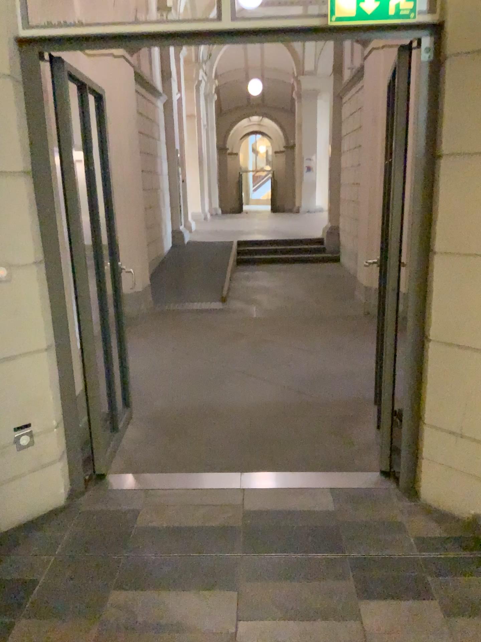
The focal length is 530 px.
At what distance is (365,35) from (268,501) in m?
2.18

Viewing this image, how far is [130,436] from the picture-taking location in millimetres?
3412

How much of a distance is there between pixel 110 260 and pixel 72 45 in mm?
1197

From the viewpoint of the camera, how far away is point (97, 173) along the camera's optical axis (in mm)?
2980

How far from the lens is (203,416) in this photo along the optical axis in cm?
368

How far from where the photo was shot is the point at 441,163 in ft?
7.45

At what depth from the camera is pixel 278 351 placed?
4906mm

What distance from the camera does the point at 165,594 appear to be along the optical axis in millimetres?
2070

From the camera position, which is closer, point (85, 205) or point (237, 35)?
point (237, 35)

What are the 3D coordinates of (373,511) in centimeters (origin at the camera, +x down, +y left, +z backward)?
(94, -64, -255)

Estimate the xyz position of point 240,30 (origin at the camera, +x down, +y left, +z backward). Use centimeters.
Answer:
(-122, 0, -229)

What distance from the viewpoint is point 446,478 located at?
8.22ft

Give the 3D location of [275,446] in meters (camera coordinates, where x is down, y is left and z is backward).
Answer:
(0.80, -0.22, -3.21)

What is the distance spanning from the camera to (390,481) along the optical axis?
9.10 ft

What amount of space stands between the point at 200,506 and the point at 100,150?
199 centimetres

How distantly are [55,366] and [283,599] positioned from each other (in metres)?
1.46

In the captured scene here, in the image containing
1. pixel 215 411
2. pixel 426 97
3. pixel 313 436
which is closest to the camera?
pixel 426 97

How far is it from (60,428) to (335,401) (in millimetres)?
1993

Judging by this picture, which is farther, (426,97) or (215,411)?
(215,411)

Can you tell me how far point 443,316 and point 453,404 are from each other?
0.40m

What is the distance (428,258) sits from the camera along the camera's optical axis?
2.41 metres

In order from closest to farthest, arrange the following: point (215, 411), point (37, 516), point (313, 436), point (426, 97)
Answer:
point (426, 97) → point (37, 516) → point (313, 436) → point (215, 411)

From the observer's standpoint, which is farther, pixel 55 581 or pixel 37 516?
pixel 37 516
